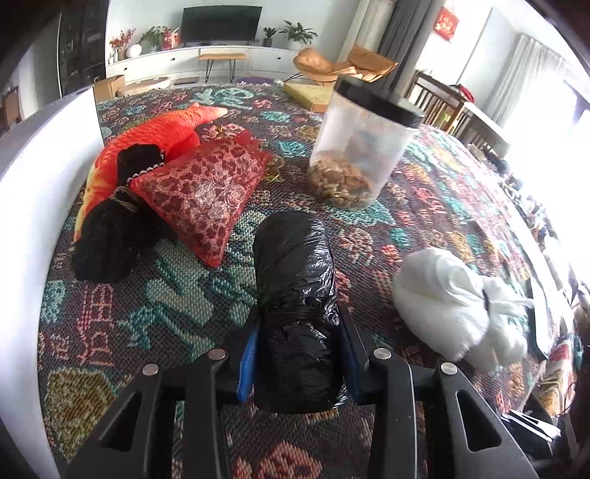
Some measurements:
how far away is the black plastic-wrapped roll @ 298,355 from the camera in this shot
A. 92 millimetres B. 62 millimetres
A
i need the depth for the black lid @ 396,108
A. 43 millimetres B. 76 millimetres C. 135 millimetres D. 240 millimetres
C
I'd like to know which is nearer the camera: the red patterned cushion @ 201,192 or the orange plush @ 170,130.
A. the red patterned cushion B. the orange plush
A
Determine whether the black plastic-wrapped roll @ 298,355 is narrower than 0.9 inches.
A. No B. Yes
A
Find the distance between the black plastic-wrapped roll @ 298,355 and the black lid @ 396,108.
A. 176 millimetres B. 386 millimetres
A
